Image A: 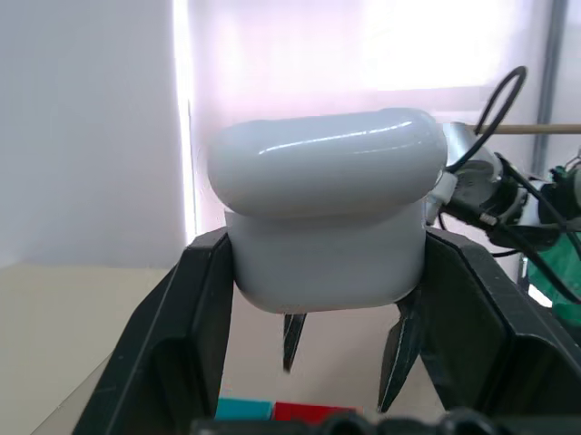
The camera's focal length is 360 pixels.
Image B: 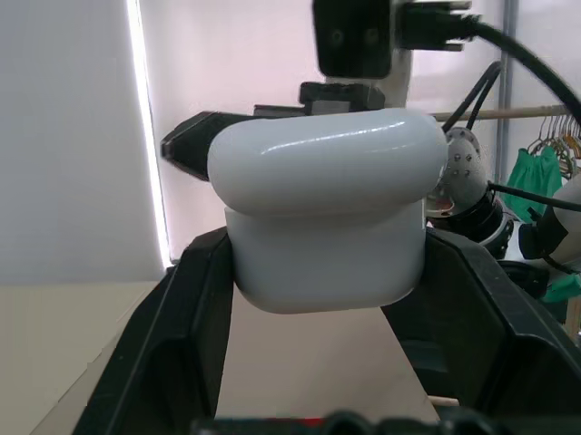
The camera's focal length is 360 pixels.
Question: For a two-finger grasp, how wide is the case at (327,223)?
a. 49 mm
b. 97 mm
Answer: a. 49 mm

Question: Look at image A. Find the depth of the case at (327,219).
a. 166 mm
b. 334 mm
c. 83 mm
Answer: c. 83 mm

